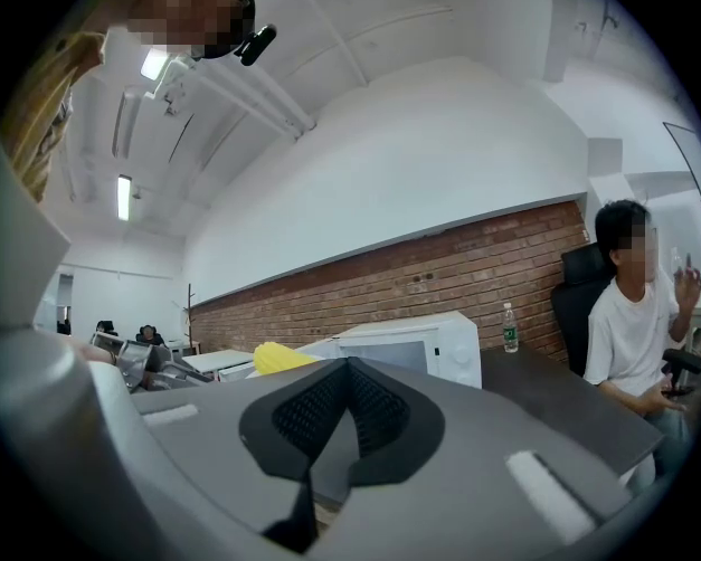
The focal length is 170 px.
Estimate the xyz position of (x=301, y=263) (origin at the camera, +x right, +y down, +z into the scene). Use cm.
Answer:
(-33.9, -11.9, 113.9)

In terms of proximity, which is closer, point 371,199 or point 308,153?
point 371,199

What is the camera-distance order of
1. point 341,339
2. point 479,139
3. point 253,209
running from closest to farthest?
point 341,339 < point 479,139 < point 253,209

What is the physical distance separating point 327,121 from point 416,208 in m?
1.278

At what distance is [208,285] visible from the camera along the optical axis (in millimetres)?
1923

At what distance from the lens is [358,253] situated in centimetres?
101.2

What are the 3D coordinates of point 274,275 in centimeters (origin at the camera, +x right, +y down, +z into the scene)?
(-59.2, -3.8, 125.6)

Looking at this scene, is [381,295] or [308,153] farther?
[308,153]

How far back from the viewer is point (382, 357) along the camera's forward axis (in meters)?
0.518

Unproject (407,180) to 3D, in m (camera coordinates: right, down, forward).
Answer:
(0.320, -0.563, 0.840)

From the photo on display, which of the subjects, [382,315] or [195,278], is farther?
[195,278]

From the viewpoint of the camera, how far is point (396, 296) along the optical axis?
0.962 meters

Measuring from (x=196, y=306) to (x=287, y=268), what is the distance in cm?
266.6

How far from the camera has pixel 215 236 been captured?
1.954 meters

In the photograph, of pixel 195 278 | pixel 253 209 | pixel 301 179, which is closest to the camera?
pixel 301 179

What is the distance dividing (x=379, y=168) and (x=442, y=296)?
2.785 feet

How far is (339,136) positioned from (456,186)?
3.250 ft

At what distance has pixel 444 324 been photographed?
0.422m

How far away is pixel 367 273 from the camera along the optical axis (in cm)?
105.7

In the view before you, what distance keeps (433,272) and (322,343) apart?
0.703m

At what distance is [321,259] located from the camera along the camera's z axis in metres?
1.062

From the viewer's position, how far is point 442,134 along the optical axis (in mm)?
751

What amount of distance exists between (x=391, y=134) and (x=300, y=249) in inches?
40.05
